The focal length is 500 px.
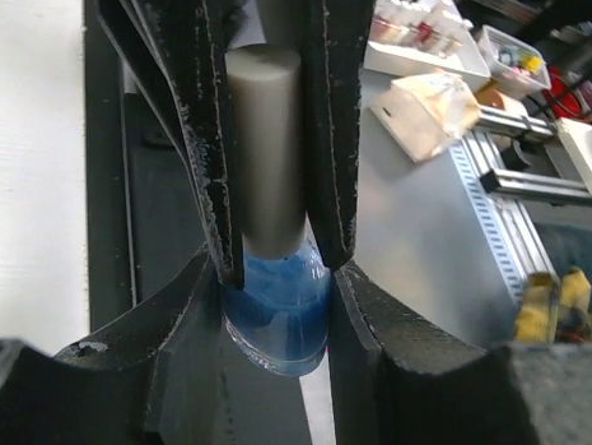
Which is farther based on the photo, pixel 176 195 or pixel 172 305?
pixel 176 195

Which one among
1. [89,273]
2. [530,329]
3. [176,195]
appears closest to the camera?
[89,273]

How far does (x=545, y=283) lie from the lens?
61.4cm

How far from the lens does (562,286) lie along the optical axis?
58.4 cm

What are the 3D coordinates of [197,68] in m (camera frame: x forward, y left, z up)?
(0.079, 0.016, 0.025)

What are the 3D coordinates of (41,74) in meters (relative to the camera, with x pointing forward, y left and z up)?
(0.435, 0.230, 0.133)

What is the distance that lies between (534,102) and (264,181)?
3163 millimetres

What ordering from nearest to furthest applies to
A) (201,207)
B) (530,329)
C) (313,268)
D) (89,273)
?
(201,207) < (313,268) < (89,273) < (530,329)

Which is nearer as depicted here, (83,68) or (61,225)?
(61,225)

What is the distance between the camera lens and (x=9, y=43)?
43.2 centimetres

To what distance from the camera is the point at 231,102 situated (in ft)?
0.28

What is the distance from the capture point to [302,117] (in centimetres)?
9.0

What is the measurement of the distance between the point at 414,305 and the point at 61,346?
348 mm

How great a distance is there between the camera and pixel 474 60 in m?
0.84

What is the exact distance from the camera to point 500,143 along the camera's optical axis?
32.10 inches

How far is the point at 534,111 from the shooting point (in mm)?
2821

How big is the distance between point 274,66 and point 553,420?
2.65 inches

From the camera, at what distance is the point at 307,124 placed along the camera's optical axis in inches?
3.58

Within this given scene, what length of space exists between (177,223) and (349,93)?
36.7 cm

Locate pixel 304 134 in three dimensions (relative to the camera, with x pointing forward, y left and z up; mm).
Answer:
(93, -2, 16)

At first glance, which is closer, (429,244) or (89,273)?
(89,273)

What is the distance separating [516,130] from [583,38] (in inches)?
114.04

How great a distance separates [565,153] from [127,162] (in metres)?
0.77
